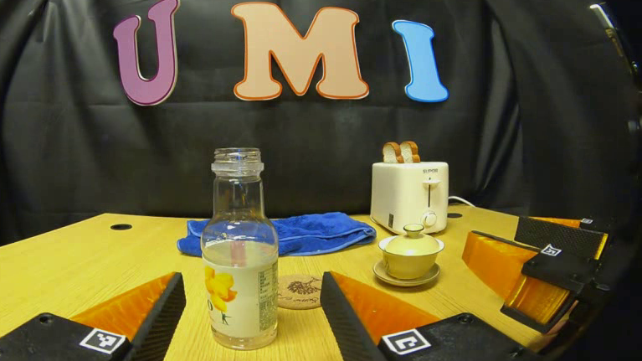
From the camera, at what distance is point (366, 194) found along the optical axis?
78.8 cm

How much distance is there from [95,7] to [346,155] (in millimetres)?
1023

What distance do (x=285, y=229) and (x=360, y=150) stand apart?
1.157ft

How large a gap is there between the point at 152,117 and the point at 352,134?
566mm

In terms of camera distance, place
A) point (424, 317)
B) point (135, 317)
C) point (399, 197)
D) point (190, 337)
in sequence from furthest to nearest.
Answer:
1. point (399, 197)
2. point (190, 337)
3. point (424, 317)
4. point (135, 317)

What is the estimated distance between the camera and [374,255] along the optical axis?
0.48 metres

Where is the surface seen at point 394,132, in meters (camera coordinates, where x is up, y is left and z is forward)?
(0.153, -0.222, 0.762)

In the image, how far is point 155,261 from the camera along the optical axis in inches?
15.76

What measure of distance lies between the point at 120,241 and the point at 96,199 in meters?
0.28

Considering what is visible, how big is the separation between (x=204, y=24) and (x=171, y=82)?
0.726 feet

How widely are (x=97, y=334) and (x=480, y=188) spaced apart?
106.1 centimetres

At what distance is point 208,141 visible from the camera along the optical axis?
0.65 metres

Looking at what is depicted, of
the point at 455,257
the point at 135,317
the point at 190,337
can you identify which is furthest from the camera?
the point at 455,257

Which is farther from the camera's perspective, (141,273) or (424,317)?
(141,273)

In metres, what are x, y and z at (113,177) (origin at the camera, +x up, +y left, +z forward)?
(-0.004, 0.586, 0.598)

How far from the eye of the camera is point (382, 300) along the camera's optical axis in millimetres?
132

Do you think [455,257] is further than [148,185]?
No

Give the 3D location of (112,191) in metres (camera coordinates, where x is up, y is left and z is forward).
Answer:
(-0.050, 0.594, 0.603)

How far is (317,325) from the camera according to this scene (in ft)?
0.88

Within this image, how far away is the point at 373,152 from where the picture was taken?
0.77m

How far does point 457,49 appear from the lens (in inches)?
31.71

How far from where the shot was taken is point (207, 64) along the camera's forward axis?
1.992ft
